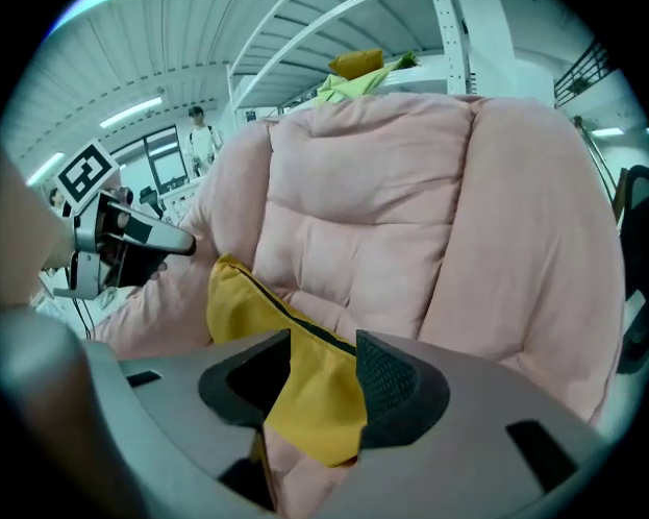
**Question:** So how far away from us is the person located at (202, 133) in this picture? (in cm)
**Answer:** 125.0 cm

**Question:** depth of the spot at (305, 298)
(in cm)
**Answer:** 28.6 cm

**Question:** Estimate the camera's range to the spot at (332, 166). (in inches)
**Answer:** 8.4 in

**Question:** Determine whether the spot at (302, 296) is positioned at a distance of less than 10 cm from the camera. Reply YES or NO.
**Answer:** NO

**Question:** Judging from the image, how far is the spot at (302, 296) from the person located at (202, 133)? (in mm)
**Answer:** 2280 mm

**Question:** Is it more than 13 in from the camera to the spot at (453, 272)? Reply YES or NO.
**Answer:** NO

